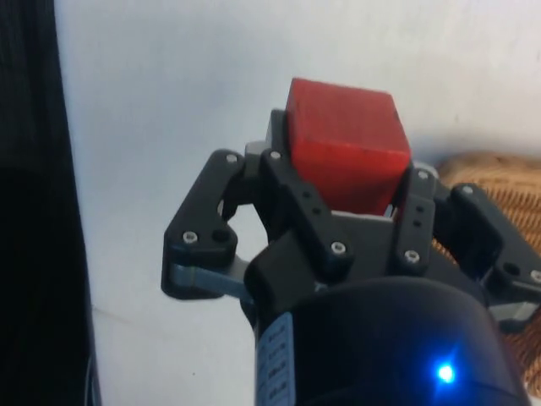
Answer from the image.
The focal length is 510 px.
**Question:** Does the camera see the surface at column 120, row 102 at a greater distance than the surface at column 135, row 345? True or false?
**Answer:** false

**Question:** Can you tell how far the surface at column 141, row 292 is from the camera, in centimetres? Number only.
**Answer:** 54.4

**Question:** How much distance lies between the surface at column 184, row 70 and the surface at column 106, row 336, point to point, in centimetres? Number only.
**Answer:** 36.0

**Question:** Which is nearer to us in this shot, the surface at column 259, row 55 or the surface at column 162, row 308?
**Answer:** surface at column 259, row 55

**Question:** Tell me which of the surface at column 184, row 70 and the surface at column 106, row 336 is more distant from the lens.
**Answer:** surface at column 106, row 336

